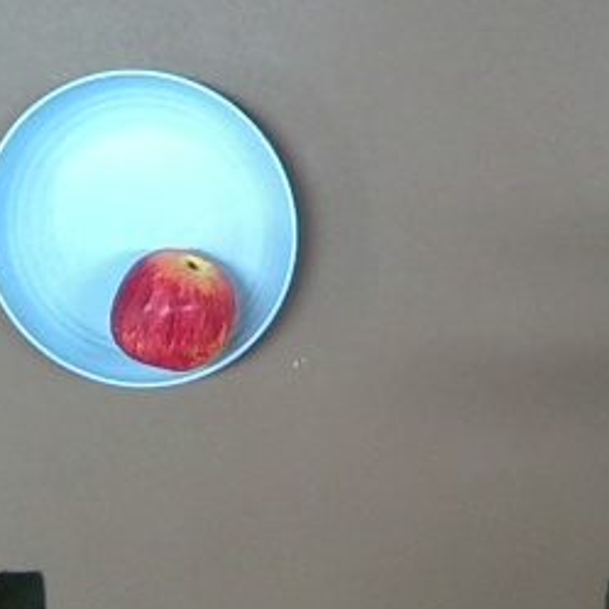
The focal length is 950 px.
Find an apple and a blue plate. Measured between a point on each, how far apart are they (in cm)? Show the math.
Apple: at (174, 311), depth ≈ 55.5 cm
Blue plate: at (123, 169), depth ≈ 60.0 cm
Difference across the image ≈ 9.8 cm
Depth difference = 60.0 - 55.5 = 4.5 cm
Straight-line distance = sqrt(difference across the image^2 + depth difference^2) = sqrt(9.8^2 + 4.5^2) = 10.8 cm
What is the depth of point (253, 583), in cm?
65.1
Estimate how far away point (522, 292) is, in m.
0.619
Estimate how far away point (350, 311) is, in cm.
62.1
